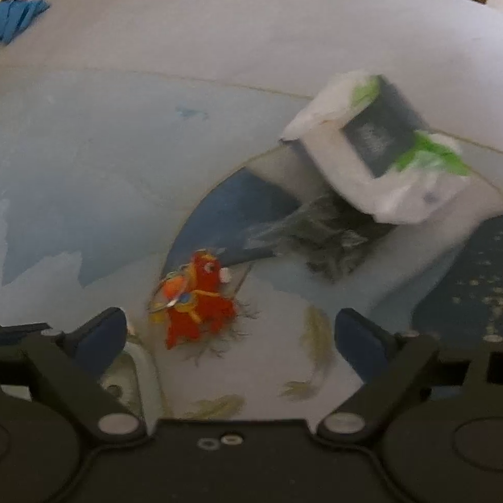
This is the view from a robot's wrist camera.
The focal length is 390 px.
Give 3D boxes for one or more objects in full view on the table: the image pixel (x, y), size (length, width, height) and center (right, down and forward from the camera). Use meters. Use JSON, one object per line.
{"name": "red toy horse", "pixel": [194, 290], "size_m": [0.045, 0.040, 0.016], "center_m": [-0.031, 0.025, 0.205]}
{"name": "white green plastic package", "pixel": [360, 132], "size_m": [0.108, 0.057, 0.067], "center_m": [0.064, -0.052, 0.207]}

